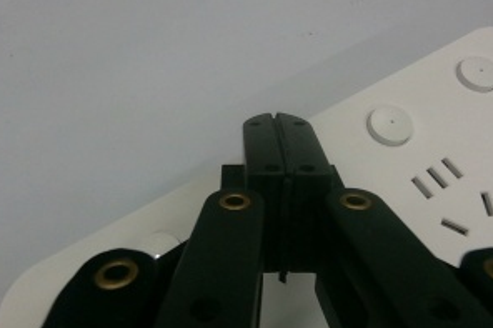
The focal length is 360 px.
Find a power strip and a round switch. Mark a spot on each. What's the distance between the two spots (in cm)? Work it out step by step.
Power strip: pixel (467, 139), depth: about 12.1 cm
Round switch: pixel (390, 127), depth: about 12.1 cm
Gap across the image: about 2.6 cm
Depth gap = 12.1 - 12.1 = 0.0 cm
Total distance = sqrt(gap across the image^2 + depth gap^2) = sqrt(2.6^2 + 0.0^2) = 2.6 cm
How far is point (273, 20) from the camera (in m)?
0.188
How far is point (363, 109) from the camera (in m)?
0.127
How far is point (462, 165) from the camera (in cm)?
11.6
